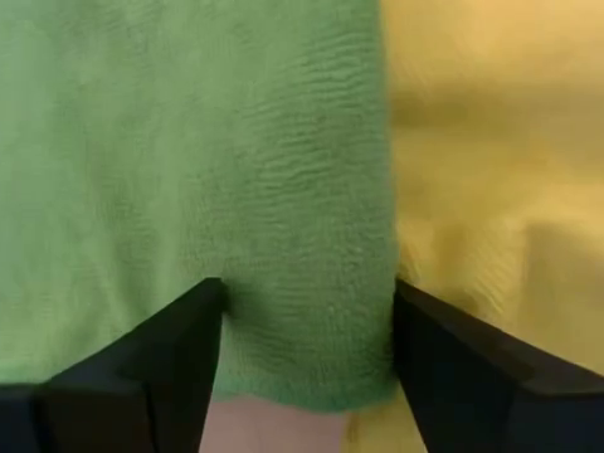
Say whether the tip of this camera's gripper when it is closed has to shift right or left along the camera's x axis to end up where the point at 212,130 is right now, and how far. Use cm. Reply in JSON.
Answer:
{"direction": "left", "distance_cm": 2.9}

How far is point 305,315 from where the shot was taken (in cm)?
10.5

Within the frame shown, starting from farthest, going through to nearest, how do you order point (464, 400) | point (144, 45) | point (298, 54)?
point (144, 45), point (298, 54), point (464, 400)

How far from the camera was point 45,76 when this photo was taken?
5.25 inches

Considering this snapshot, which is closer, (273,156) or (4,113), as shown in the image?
(273,156)

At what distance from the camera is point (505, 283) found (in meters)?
0.108

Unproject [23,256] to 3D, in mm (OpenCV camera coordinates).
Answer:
(-99, 11, 138)

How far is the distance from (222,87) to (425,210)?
2.62 inches

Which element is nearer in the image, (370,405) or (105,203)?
(370,405)

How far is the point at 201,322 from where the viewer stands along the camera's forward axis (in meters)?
0.078

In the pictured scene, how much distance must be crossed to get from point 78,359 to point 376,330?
9.9cm

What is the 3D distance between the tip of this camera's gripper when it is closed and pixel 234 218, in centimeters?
3.0

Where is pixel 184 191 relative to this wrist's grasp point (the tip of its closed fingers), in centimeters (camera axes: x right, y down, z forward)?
(-3.8, -2.9, 0.8)

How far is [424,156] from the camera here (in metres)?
0.116

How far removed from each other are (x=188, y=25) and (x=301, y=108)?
4.8 cm

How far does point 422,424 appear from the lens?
9.4 centimetres

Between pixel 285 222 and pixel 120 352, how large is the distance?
0.175 ft

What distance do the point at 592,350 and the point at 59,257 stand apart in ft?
0.534

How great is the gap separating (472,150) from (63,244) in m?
0.132

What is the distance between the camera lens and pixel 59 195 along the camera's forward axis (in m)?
0.134

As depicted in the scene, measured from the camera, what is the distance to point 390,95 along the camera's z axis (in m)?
0.114

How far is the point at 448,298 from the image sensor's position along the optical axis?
0.358 feet

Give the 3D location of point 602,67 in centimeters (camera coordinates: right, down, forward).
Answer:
(7.5, -4.0, 10.7)

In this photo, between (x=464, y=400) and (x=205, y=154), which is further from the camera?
(x=205, y=154)

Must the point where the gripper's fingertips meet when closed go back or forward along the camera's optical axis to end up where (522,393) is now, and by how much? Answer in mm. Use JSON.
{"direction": "back", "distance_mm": 49}

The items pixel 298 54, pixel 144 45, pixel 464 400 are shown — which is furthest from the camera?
pixel 144 45

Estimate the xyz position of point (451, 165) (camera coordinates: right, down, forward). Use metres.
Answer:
(0.041, -0.017, 0.115)
